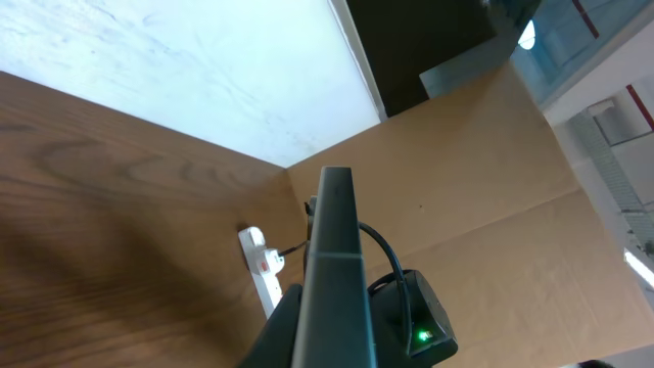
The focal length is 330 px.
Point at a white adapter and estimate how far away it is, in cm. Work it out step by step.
Position in the image: (264, 259)
Opposite edges: (251, 275), (283, 263)
Apparent span = sqrt((283 - 251)^2 + (275 - 263)^2) = 34 px
Physical span ≈ 6.6 cm
Depth = focal length * physical span / apparent span = 330 * 6.6 / 34 = 64.1 cm
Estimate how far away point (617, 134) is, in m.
2.611
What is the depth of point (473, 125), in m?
0.954
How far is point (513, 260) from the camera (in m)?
0.891
